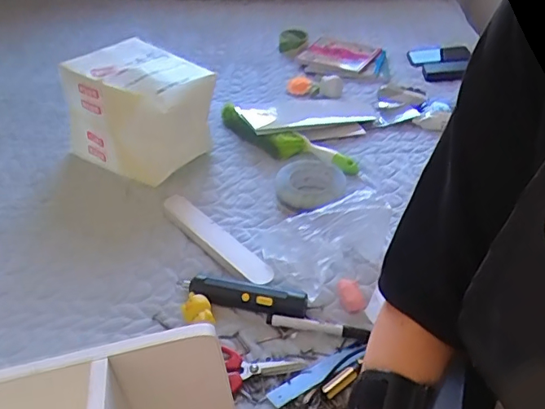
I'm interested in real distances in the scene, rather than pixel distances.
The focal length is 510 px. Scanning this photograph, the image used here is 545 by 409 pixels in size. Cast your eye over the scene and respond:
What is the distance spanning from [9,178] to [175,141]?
1.027 feet

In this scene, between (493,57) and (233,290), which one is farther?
(233,290)

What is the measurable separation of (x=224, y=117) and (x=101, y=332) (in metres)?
0.593

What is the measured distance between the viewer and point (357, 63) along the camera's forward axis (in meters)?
1.303

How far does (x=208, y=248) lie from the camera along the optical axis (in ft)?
2.523

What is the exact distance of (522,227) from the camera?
0.743ft

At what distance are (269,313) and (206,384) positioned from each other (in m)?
0.253

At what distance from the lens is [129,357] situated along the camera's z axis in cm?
37.0

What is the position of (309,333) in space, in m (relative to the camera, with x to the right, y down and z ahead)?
(0.048, 0.166, 0.650)

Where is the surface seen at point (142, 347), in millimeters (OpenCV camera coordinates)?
(-95, 104, 368)

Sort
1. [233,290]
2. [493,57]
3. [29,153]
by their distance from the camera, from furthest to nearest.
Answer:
[29,153] → [233,290] → [493,57]

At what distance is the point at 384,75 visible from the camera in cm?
124.9

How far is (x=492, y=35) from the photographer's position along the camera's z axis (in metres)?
0.257

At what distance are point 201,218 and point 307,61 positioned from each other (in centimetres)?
68.1

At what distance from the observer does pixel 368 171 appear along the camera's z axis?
946 mm

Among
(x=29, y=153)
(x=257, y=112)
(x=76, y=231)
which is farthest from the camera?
(x=257, y=112)

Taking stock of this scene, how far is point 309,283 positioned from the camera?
2.292 feet

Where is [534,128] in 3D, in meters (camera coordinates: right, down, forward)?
(0.121, -0.035, 0.234)

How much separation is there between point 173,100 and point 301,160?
248 millimetres

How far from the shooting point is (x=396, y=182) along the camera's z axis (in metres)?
0.922

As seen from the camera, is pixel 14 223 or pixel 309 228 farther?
pixel 14 223

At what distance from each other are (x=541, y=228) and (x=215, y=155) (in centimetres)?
79.4

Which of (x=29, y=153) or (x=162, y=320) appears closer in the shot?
(x=162, y=320)
